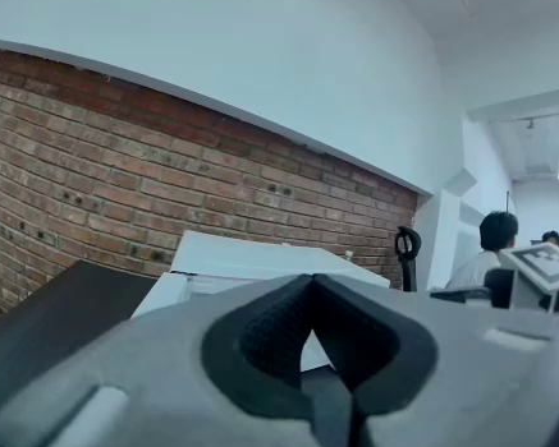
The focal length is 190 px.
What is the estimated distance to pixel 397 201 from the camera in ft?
3.71

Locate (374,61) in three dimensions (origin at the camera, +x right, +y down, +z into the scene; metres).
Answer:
(0.506, -0.895, 0.751)

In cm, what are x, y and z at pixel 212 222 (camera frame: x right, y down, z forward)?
(-25.6, 0.2, 74.9)

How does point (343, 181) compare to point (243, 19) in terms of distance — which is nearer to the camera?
point (243, 19)

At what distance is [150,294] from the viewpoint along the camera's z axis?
203 mm

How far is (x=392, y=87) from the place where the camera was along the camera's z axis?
821mm

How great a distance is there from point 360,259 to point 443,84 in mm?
1677

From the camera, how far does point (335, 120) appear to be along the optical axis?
2.369ft

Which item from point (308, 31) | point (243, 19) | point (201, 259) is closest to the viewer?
point (201, 259)

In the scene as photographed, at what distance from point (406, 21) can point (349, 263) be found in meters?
1.95

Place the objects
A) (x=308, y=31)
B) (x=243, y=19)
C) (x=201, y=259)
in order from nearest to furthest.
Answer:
1. (x=201, y=259)
2. (x=243, y=19)
3. (x=308, y=31)

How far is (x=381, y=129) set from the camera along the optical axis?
2.718ft

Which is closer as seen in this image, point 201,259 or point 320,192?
point 201,259

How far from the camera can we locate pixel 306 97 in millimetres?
659

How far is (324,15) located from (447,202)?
1466 millimetres

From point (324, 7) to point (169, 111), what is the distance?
0.94 meters

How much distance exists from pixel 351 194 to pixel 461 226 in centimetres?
178.0

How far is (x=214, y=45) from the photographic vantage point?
50.4 cm

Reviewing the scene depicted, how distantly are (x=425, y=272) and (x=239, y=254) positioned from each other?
1.32 m

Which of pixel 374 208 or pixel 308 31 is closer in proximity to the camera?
pixel 308 31

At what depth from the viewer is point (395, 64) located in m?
0.81

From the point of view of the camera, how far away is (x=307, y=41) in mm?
610

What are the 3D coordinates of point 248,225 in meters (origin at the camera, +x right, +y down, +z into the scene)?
(-0.125, 0.009, 0.800)
